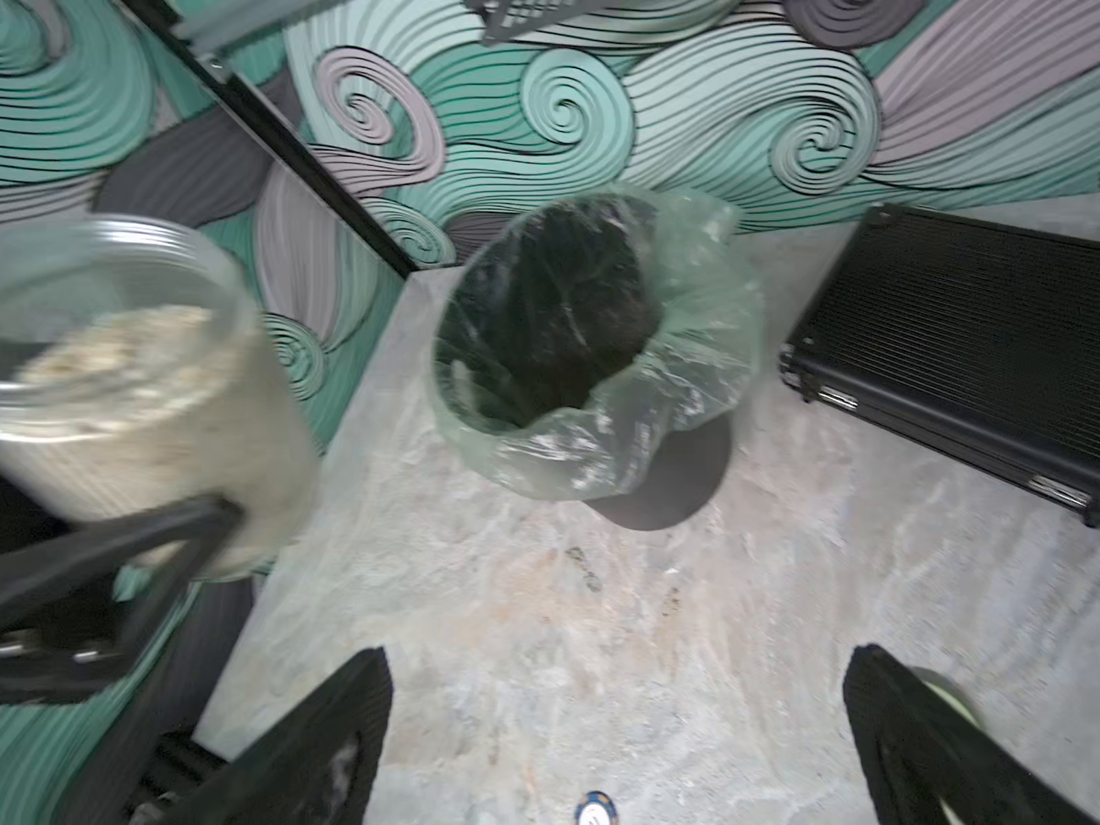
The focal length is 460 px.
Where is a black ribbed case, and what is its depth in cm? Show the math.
Pixel: (1022, 357)
Edges: (997, 476), (1041, 232)
Apparent size = sqrt((1041 - 997)^2 + (476 - 232)^2) = 248 px
Real size ≈ 22.5 cm
Distance = focal length * real size / apparent size = 460 * 22.5 / 248 = 41.7 cm
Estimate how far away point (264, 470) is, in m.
0.18
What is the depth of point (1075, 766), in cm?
31.5
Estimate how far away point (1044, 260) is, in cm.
41.5
